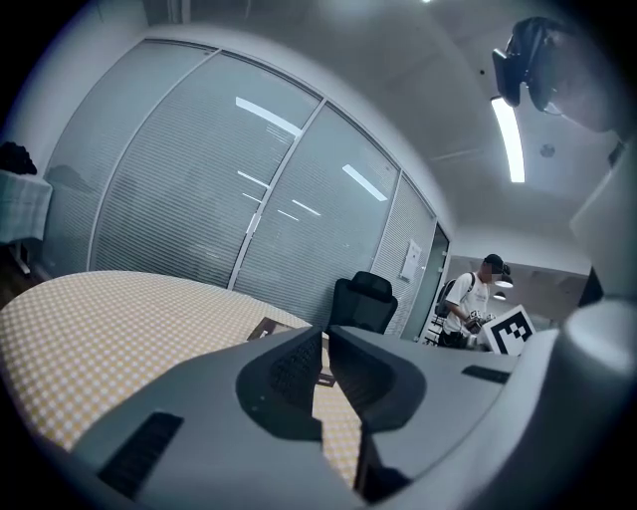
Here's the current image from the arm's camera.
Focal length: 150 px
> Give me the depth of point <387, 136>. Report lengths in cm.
136.4 cm.
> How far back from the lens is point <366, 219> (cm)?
130.8 cm.
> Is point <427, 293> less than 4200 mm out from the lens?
Yes.
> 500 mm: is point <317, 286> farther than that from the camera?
Yes.
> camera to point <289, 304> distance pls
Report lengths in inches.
41.8 in.
